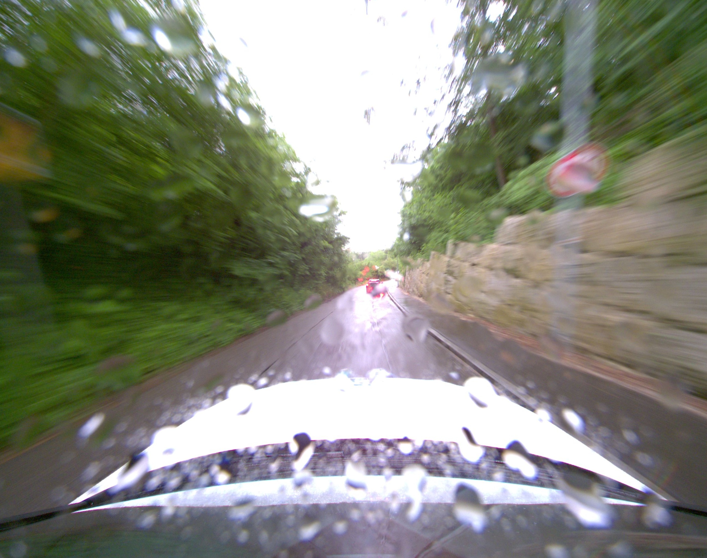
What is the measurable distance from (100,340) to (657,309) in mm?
7373

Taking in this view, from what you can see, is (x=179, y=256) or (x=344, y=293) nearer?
(x=179, y=256)

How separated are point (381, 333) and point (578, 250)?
15.5 ft

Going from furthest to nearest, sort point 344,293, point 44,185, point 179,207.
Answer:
1. point 344,293
2. point 179,207
3. point 44,185

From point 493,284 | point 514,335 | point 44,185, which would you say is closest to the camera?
point 44,185

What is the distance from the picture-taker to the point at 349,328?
27.1 ft

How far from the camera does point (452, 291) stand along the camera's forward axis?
10.5 metres

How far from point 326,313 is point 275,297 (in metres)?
3.01

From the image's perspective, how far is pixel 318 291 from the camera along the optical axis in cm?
1840

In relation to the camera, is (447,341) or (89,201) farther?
(447,341)

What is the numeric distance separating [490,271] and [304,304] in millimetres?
8952

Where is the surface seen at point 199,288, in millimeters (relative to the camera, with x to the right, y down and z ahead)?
(-4158, 298, 6920)

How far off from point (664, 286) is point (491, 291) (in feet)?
13.7

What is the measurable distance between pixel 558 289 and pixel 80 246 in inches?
330

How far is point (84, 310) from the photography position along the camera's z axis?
346 cm

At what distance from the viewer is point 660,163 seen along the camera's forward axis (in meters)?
3.11

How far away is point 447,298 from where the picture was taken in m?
11.1

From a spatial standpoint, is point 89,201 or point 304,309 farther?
point 304,309

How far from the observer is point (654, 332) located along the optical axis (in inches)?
126

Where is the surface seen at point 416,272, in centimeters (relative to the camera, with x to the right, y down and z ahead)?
(429, -33, 1957)

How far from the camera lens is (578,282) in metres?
4.32

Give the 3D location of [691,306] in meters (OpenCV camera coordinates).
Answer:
(3.64, 0.32, 2.89)

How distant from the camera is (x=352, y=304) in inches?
631
